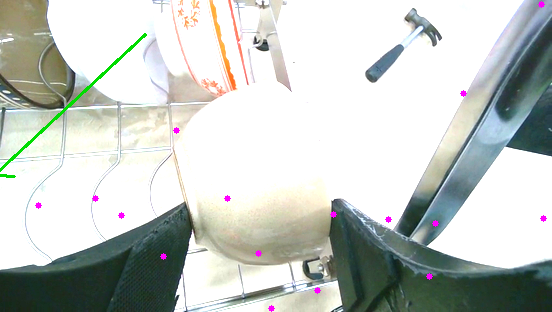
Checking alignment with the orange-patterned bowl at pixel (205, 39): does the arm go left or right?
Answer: Left
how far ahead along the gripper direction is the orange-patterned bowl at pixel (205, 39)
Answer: 3.8 inches
